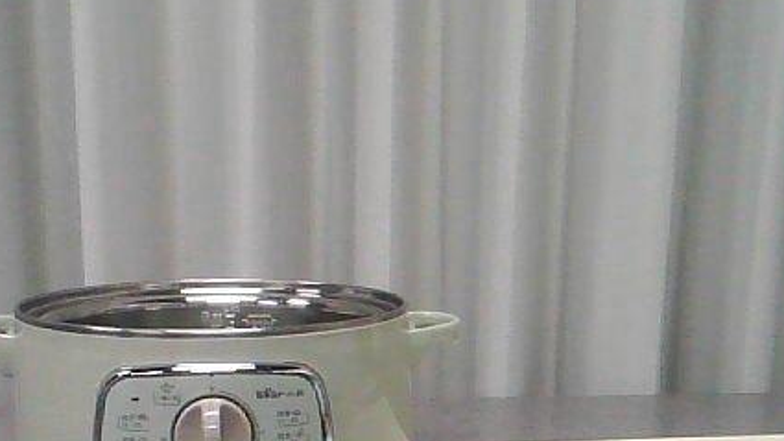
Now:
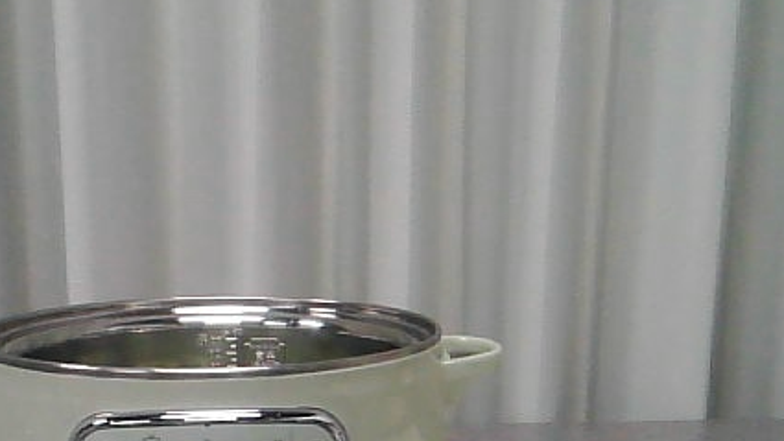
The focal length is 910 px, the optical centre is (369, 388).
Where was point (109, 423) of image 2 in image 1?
[132, 374]
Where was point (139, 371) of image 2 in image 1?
[155, 332]
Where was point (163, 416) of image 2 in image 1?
[174, 368]
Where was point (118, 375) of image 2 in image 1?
[138, 335]
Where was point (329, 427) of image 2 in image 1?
[310, 378]
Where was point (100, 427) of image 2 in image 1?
[124, 377]
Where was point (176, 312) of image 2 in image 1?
[183, 293]
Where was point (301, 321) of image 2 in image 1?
[290, 300]
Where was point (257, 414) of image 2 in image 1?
[251, 367]
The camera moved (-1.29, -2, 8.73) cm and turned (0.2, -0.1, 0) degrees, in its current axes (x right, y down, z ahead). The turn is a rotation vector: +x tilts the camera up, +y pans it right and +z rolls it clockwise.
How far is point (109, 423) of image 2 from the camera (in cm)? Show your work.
In image 1: (132, 374)
Lens distortion: small
Without the rotation = (132, 374) rotated by (-0.2, 0.1, 0) degrees = (134, 377)
Parallax in y = 377 − 423 = -46 px
Pixels from centre = 377 − 388 = -11 px
Depth = (focal length × move down − pixels from centre × move ahead) / parallax = (910 × (-2) − (-11) × 8.73) / (-46) = (-1820 − (-96.03)) / (-46) = -1723.97 / (-46) = 37.5 cm
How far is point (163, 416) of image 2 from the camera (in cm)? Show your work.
In image 1: (174, 368)
Lens distortion: small
Without the rotation = (174, 368) rotated by (-0.2, 0.1, 0) degrees = (176, 371)
Parallax in y = 371 − 416 = -45 px
Pixels from centre = 371 − 388 = -17 px
Depth = (focal length × move down − pixels from centre × move ahead) / parallax = (910 × (-2) − (-17) × 8.73) / (-45) = (-1820 − (-148.41)) / (-45) = -1671.59 / (-45) = 37.1 cm
